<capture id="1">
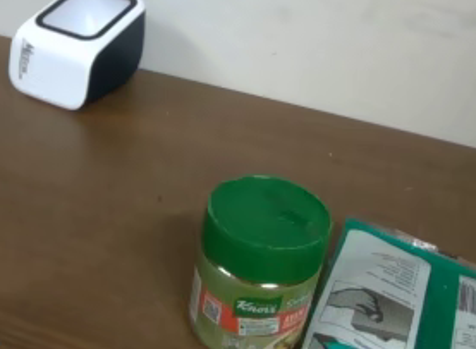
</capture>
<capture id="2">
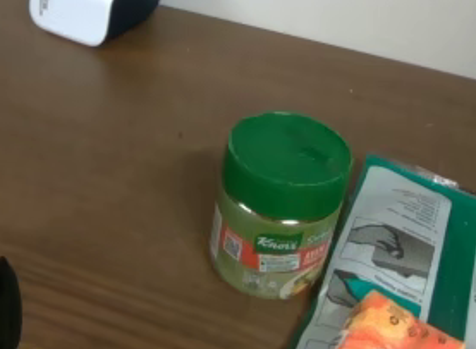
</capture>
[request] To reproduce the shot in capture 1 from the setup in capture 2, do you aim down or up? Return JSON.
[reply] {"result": "up"}
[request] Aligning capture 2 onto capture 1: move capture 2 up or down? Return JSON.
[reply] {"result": "down"}
